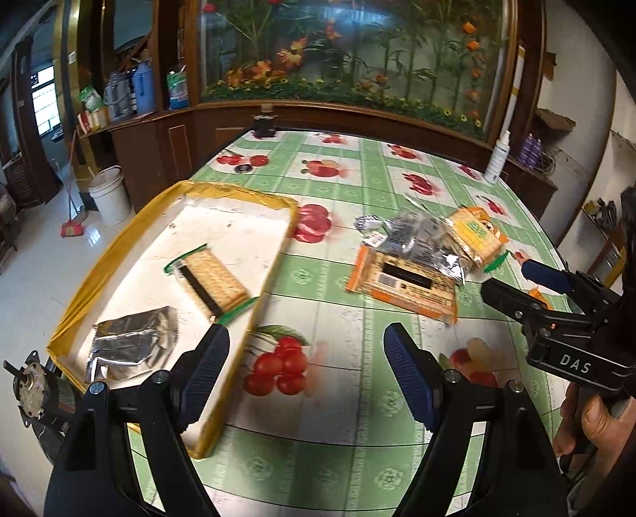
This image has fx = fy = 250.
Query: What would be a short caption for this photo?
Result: Robot grippers sorting snack packs on a table
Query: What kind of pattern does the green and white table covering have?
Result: Checks with red fruit
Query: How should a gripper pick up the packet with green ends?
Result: Gently, by its edges, without crushing it
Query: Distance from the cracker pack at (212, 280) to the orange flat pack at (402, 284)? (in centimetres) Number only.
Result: 19.1
